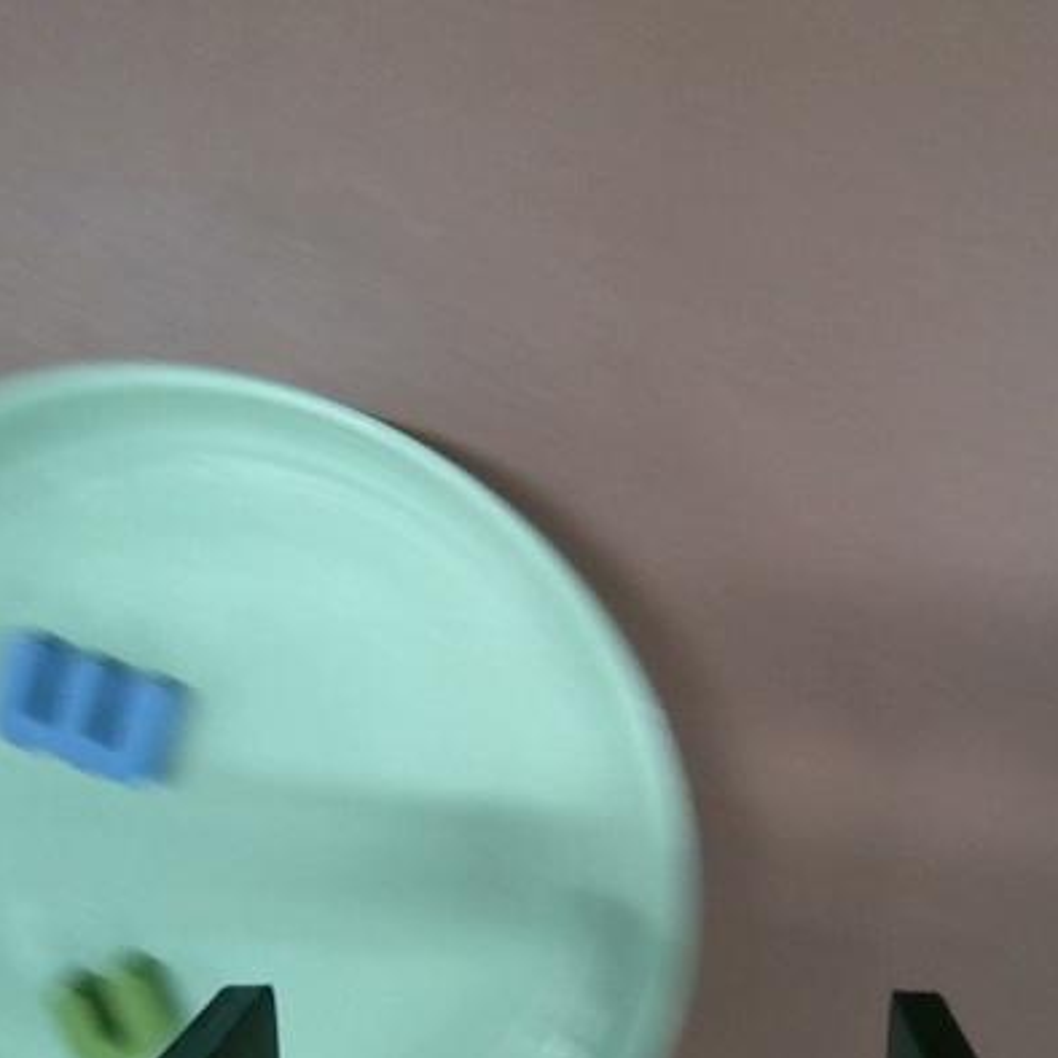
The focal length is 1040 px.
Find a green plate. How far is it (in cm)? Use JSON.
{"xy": [586, 699], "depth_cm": 20.7}
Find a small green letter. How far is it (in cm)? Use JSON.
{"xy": [116, 1016], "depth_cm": 23.1}
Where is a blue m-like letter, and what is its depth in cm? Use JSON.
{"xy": [87, 704], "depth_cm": 21.4}
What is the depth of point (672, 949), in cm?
20.2
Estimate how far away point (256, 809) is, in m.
0.225
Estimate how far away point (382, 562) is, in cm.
21.3
